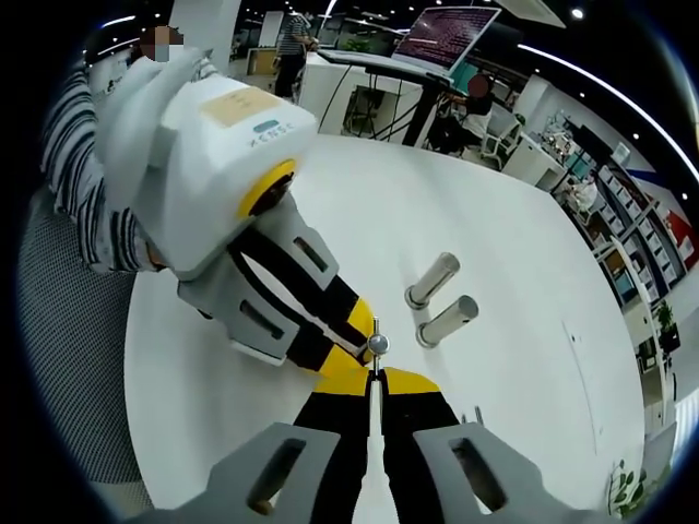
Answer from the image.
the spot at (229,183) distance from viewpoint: 49mm
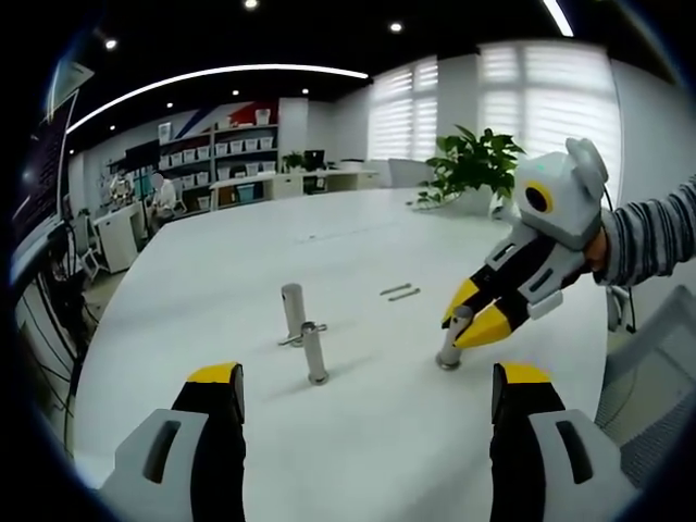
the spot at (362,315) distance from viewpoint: 273mm
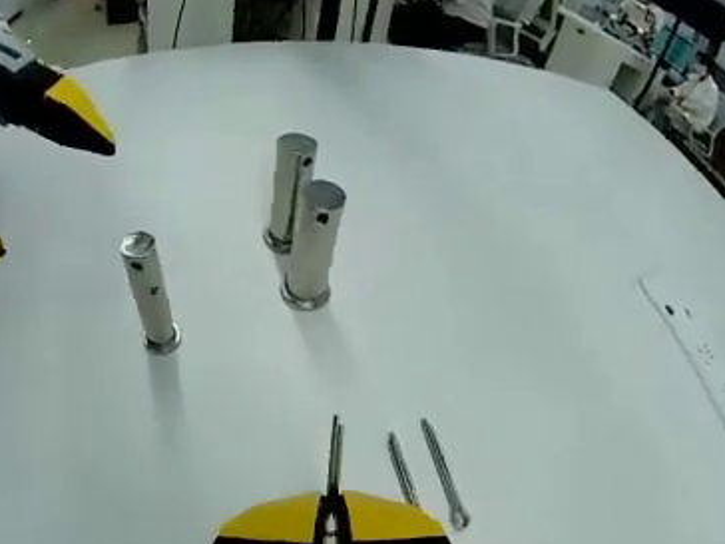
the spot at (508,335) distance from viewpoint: 234mm
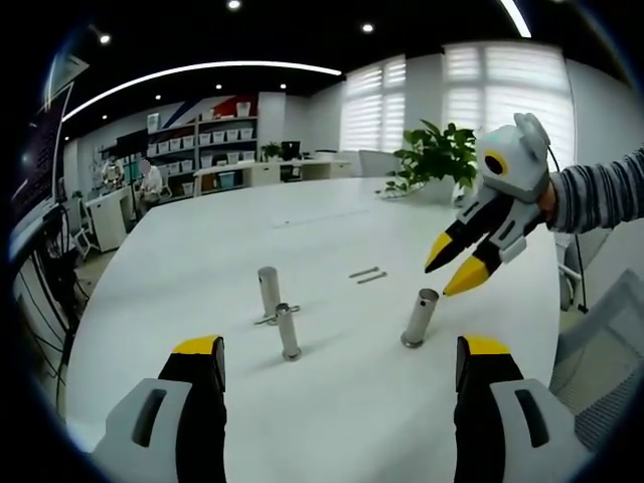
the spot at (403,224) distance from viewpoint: 536mm
